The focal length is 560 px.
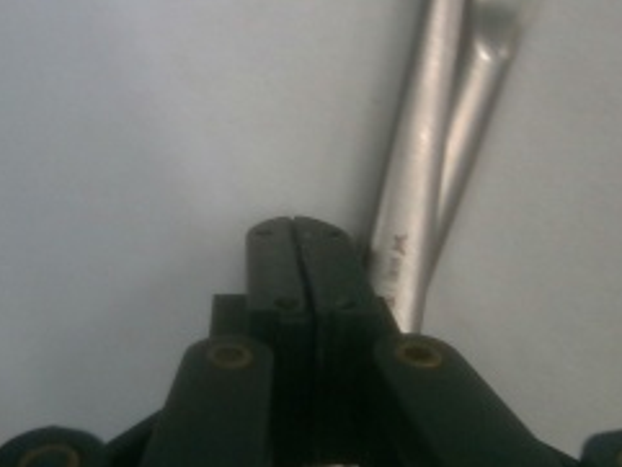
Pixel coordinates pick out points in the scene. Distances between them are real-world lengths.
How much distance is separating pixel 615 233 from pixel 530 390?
3.5 cm

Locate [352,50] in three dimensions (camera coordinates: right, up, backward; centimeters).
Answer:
(0.8, 3.7, -11.5)

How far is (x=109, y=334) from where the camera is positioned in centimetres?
11.0

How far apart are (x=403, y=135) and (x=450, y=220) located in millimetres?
19

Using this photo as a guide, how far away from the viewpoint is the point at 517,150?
0.379 feet

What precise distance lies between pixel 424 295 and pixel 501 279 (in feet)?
0.05

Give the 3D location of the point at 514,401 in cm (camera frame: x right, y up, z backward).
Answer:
(3.9, -3.2, -11.4)

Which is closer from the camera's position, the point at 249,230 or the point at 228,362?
the point at 228,362

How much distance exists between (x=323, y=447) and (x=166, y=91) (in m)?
0.07

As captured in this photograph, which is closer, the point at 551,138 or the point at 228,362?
the point at 228,362

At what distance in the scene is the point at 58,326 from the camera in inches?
4.29

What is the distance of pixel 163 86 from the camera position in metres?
0.11

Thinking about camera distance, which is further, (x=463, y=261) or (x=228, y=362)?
(x=463, y=261)

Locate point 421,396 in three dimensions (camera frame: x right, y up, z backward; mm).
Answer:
(12, -18, -65)

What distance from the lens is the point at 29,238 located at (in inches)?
4.31

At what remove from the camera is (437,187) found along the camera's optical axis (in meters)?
0.11

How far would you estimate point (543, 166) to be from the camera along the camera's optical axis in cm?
11.6

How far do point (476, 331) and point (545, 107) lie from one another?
0.05 m

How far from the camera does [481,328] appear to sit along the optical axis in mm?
114

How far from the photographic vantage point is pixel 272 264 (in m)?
0.08

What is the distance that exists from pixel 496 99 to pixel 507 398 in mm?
58
